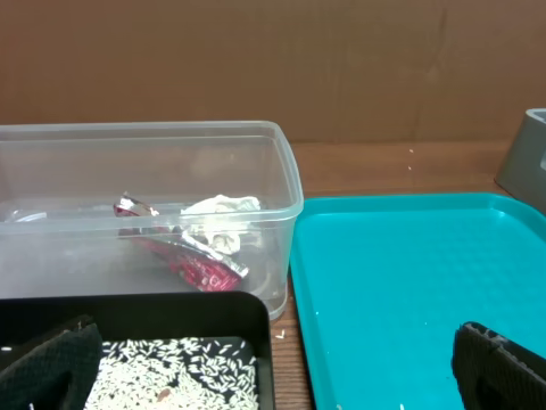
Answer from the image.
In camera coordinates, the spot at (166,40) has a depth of 0.525 metres.
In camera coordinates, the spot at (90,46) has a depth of 0.522 metres.
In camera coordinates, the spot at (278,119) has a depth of 0.600 metres.
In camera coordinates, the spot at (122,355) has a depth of 0.273 metres.
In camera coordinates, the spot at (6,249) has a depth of 0.245 metres.
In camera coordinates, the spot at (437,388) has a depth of 0.256 metres.
